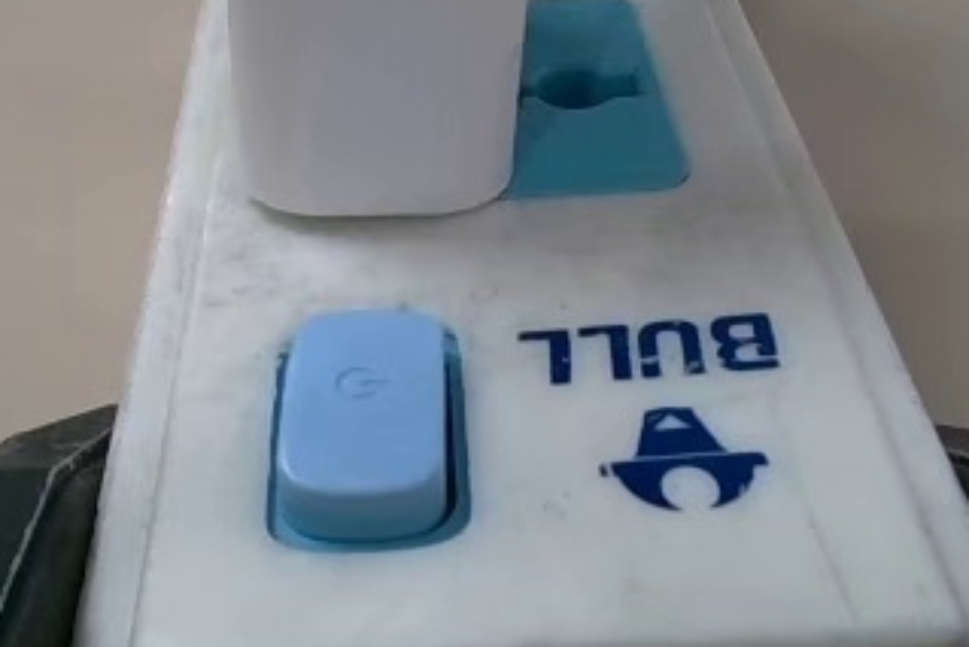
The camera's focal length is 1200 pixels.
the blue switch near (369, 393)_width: 0.010 meters
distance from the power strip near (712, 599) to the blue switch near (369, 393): 0.024 meters
